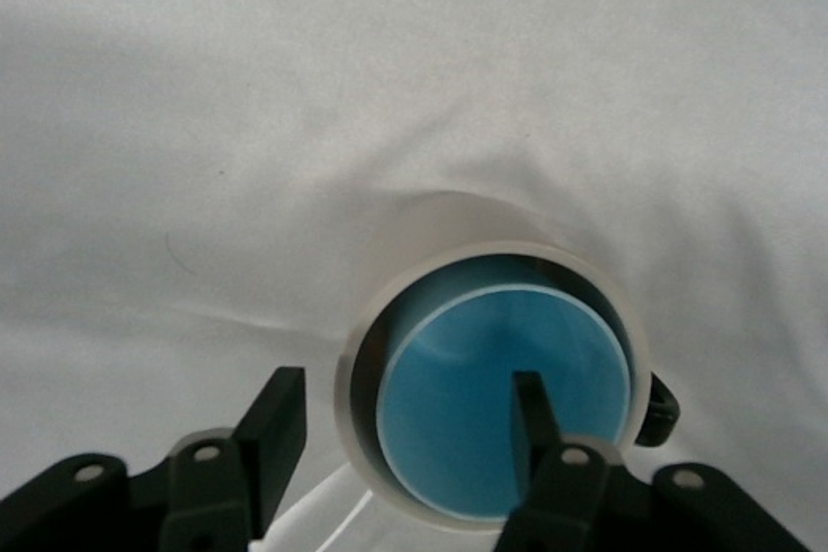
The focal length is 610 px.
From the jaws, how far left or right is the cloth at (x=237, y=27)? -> Left by 67 mm.
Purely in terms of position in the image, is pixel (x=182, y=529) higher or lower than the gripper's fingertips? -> Lower.
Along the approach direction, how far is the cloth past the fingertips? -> 72 mm.
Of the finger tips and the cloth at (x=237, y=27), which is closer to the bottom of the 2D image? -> The finger tips.
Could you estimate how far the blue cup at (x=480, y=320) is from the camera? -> 227 mm.
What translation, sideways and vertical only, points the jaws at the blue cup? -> Right by 23 mm, then up by 7 mm.
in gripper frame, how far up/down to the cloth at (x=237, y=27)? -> Up by 116 mm.
